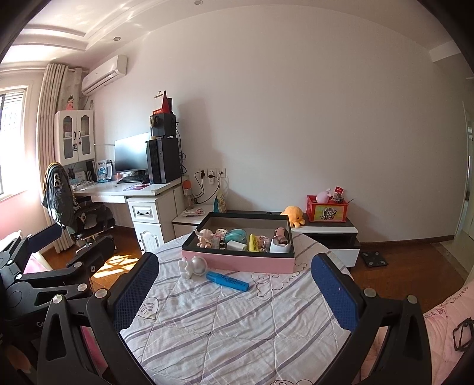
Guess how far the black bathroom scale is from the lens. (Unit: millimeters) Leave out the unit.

1331

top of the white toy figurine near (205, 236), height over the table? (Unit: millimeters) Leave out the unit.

70

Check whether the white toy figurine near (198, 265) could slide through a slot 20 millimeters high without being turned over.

no

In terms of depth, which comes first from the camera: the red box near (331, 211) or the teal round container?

teal round container

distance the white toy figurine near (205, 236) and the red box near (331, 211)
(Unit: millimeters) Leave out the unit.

1204

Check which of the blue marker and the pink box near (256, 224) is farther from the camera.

pink box

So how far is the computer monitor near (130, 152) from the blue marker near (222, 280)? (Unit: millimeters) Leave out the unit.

1718

